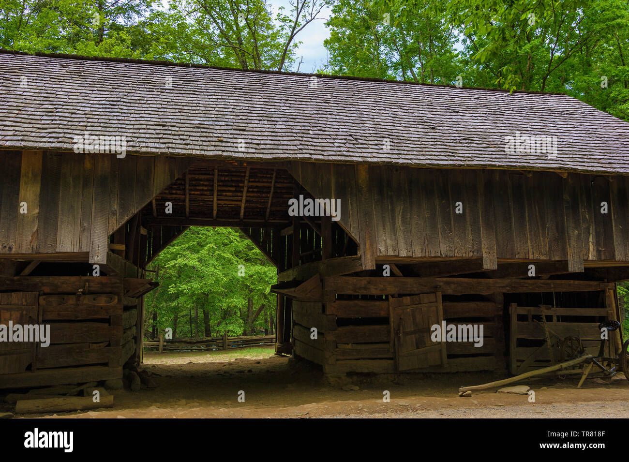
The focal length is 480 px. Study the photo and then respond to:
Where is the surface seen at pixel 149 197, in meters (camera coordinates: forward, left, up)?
(7.79, 2.70, 0.55)

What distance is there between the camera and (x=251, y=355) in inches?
748

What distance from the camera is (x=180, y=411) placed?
7617 millimetres

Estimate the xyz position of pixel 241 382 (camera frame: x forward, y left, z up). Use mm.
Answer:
(11484, 1751, -3642)

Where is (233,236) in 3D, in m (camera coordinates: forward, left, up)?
(21.08, 3.58, -0.26)

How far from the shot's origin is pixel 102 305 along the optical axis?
9.30 m

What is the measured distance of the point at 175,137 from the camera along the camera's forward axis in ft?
25.4

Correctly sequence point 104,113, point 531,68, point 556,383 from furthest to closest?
point 531,68
point 556,383
point 104,113

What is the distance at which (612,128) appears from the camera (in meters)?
10.7

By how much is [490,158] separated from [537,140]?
1.76 metres

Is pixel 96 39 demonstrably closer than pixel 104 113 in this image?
No

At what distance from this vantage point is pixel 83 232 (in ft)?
24.8

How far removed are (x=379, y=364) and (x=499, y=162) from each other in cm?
490

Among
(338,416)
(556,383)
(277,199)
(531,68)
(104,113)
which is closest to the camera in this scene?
(338,416)

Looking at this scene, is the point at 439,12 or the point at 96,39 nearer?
the point at 439,12

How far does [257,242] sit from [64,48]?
13.6m

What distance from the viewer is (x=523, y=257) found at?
8953 mm

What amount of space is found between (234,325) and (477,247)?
50.2ft

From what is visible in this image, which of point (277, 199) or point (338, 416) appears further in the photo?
point (277, 199)

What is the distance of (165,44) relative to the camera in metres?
22.4

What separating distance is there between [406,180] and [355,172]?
97 cm

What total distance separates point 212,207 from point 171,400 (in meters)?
5.78
